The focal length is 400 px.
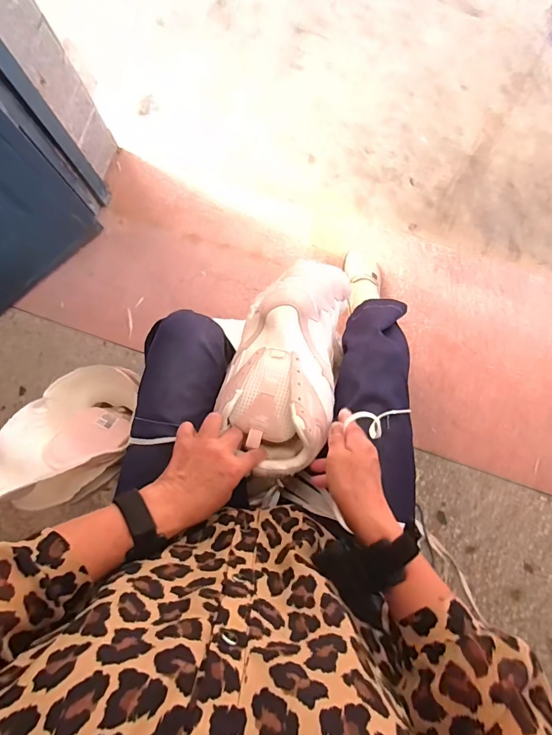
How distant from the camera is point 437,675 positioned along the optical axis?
0.290 metres

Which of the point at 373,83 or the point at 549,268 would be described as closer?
the point at 549,268

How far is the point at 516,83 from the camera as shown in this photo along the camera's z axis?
1.133m

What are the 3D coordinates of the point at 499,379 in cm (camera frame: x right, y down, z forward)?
(52.6, 2.9, 92.8)

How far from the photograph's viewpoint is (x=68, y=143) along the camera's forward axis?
86.0 cm

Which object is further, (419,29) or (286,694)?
(419,29)

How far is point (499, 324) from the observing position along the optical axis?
0.958 metres

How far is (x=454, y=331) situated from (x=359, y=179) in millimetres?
473

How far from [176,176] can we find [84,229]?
0.277 m

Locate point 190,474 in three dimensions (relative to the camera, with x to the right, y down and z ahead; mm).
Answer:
(-85, 108, 403)

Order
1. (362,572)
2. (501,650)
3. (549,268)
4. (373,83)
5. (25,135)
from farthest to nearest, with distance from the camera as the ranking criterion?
(373,83)
(549,268)
(25,135)
(362,572)
(501,650)

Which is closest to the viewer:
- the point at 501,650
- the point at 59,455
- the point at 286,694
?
the point at 286,694

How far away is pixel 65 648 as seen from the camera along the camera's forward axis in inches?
9.33

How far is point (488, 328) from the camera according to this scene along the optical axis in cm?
95.6

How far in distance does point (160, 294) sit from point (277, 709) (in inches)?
36.08

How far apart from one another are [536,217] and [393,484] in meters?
0.936

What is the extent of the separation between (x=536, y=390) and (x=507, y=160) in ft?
2.085

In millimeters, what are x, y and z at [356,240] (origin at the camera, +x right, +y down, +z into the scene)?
(203, -319, 1008)

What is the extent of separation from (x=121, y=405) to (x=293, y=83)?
1044 mm

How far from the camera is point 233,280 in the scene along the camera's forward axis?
1029 mm

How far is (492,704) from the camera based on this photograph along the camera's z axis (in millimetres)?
270

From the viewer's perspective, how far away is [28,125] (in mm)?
758
